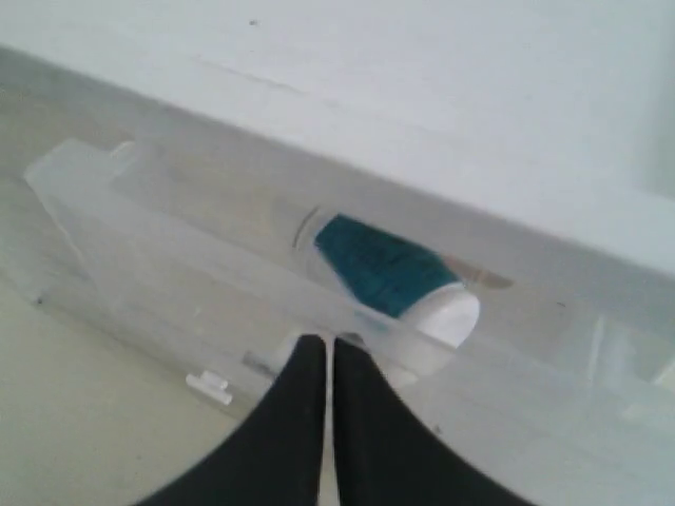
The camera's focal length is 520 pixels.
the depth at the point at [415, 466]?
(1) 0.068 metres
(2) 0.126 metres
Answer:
(1)
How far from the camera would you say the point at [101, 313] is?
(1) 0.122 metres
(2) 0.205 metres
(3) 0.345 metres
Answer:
(3)
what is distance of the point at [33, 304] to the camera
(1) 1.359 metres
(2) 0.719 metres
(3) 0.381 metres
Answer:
(3)
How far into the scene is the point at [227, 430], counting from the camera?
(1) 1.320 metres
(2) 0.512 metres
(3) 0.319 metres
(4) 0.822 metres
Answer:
(3)
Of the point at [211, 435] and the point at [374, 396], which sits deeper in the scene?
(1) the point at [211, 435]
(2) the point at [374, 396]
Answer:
(1)
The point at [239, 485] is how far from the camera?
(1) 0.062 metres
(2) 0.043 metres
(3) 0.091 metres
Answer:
(1)
